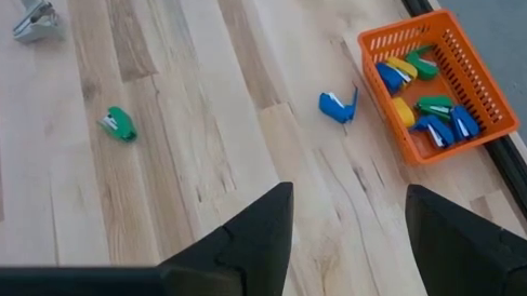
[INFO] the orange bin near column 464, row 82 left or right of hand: Right
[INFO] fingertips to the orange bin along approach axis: 11.4 in
